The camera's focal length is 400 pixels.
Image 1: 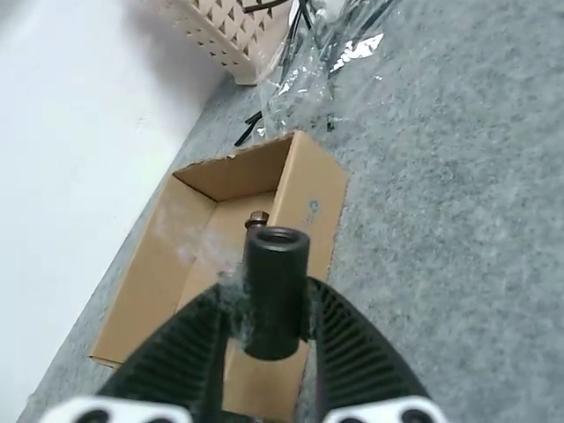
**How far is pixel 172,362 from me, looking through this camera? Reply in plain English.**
Pixel 172,362 sits about 8.9 cm away.

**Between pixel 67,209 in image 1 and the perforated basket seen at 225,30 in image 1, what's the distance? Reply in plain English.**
My estimate is 24.6 cm.

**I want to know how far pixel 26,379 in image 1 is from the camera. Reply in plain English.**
Roughly 42.2 cm.

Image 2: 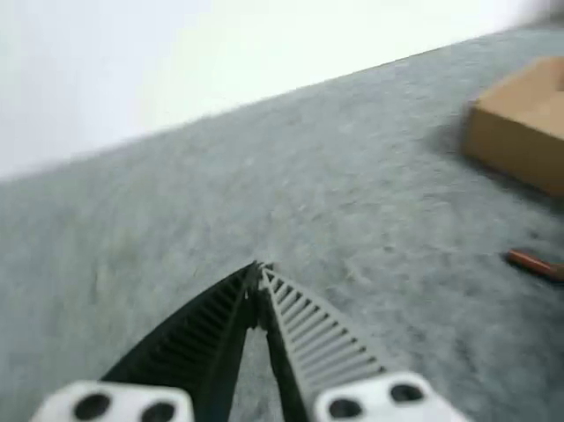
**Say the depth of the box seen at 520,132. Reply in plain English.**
Depth: 28.8 cm.

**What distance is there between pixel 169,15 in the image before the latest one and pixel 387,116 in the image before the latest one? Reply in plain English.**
Approximately 25.0 cm.

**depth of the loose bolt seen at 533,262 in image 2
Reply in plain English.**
Roughly 25.0 cm.

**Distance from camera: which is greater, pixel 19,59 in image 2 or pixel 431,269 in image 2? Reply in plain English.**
That's pixel 19,59 in image 2.

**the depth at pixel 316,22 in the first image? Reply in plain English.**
I'd say 33.1 cm.

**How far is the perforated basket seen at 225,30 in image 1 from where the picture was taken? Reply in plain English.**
That's 37.2 cm.

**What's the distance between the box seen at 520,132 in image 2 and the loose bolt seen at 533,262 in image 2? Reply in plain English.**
roughly 9.8 cm

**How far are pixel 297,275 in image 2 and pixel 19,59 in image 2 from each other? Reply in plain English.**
34.5 cm

